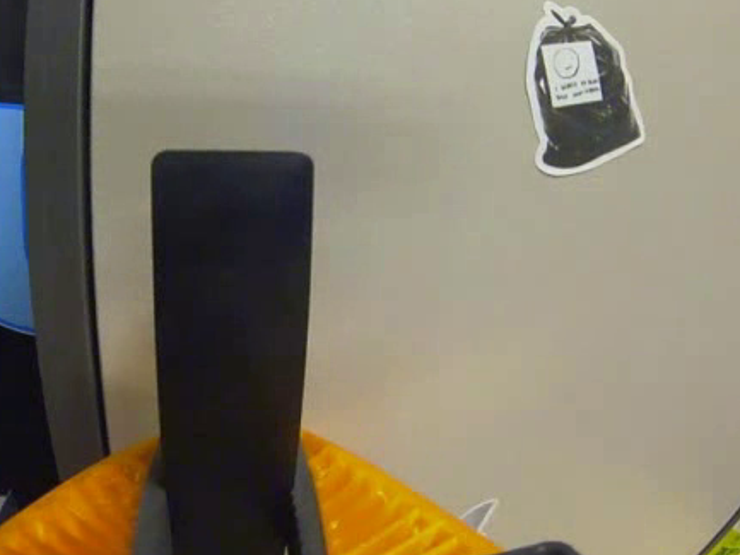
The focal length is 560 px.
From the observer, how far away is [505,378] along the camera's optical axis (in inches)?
6.76

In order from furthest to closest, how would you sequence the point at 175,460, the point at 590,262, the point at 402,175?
1. the point at 590,262
2. the point at 402,175
3. the point at 175,460

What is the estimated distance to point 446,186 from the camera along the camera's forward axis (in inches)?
5.78

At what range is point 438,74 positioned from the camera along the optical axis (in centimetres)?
13.7

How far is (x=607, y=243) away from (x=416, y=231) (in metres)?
0.065

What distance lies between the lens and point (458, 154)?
145 millimetres

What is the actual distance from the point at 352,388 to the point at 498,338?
0.046 meters

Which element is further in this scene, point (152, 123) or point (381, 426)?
point (381, 426)

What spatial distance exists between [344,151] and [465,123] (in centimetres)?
3.4

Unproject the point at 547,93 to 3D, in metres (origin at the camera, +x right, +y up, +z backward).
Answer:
(0.053, 0.056, -0.145)

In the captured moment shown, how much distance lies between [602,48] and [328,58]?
84mm

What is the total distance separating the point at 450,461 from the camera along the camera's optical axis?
7.04 inches

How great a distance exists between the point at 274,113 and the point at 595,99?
0.094 meters

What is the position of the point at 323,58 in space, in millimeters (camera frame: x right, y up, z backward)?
(-10, 62, -129)

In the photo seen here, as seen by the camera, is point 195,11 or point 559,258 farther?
point 559,258

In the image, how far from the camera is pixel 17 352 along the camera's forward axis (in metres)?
0.556

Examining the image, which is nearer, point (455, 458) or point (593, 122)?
point (593, 122)

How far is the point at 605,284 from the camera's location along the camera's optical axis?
0.558 ft

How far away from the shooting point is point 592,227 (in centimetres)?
16.2

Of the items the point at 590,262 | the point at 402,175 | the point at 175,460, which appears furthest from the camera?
the point at 590,262

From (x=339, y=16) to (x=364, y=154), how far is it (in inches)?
1.62

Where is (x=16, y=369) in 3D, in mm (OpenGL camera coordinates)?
(-406, -142, -561)

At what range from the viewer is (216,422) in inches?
4.25
